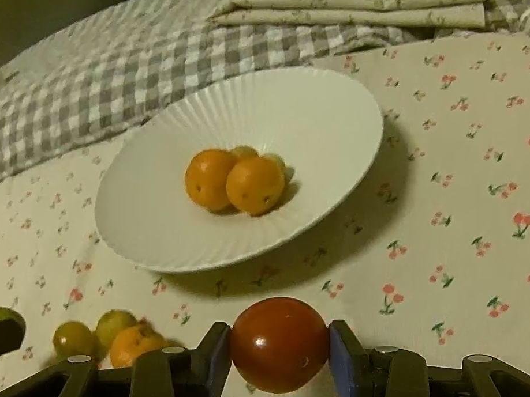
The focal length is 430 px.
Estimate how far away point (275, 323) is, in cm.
13.0
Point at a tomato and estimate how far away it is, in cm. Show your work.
Location: (278, 340)
Edges: (244, 378), (313, 309)
Apparent span = √((313 − 244)² + (378 − 309)²) = 98 px
Actual span ≈ 3.1 cm
Distance = focal length × actual span ÷ apparent span = 430 × 3.1 ÷ 98 = 13.6 cm
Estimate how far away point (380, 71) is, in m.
0.355
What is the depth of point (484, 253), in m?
0.218
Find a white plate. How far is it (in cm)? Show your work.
Location: (320, 119)
Edges: (100, 234), (376, 102)
Apparent span = √((376 − 100)² + (234 − 102)²) = 306 px
Actual span ≈ 20.7 cm
Distance = focal length × actual span ÷ apparent span = 430 × 20.7 ÷ 306 = 29.1 cm
